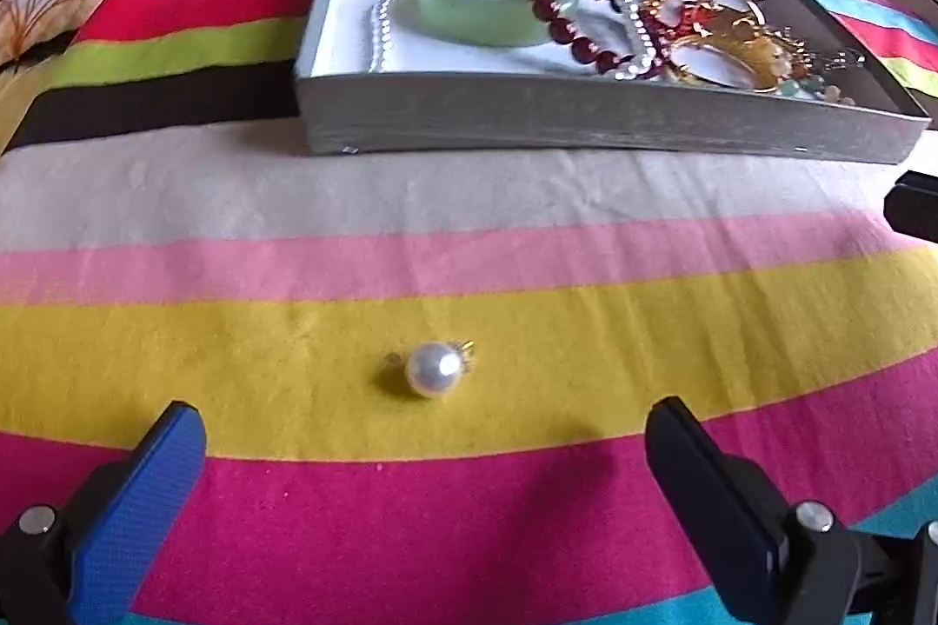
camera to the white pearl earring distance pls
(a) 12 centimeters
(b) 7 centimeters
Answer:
(a)
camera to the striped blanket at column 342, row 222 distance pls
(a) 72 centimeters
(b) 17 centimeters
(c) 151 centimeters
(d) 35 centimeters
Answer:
(b)
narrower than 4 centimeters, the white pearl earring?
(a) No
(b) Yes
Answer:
(b)
